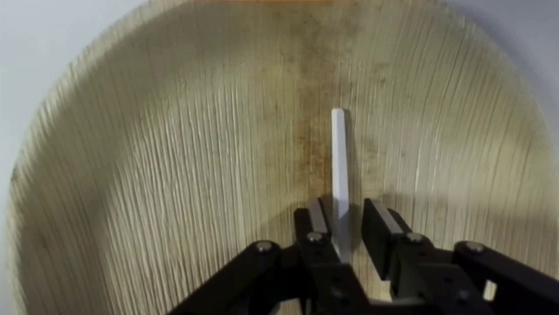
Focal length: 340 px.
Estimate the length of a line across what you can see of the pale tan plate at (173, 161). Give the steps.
Physical size ~ 22.5 cm
Opposite edges: (10, 204), (536, 104)
Size in the image = sqrt((536 - 10)**2 + (204 - 104)**2) = 535 px
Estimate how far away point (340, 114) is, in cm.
16.7
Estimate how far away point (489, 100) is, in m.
0.155
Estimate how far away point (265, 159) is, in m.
0.168
